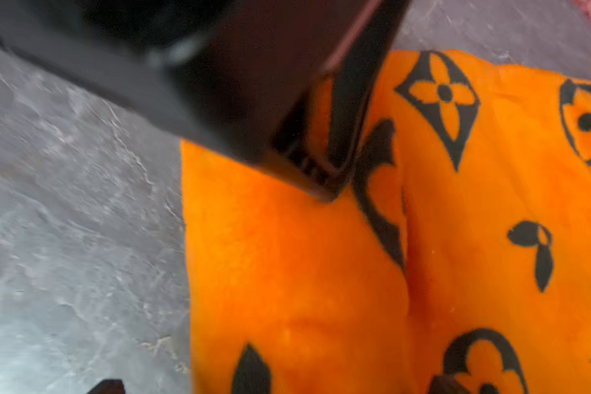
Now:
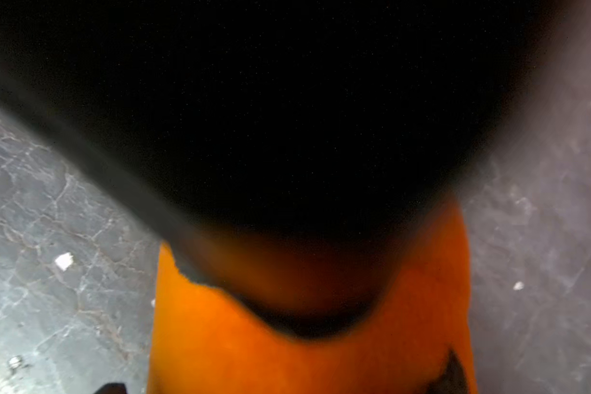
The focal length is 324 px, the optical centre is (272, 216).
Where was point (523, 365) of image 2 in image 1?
hidden
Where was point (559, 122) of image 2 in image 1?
hidden
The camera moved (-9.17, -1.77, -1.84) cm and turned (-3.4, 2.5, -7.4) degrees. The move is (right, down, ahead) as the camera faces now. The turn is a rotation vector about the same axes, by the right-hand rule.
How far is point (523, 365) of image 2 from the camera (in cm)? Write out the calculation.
In image 1: hidden, so can't triangulate
Depth ~ 22.5 cm
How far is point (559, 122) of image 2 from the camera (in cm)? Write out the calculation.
In image 1: hidden, so can't triangulate
Depth ~ 25.9 cm
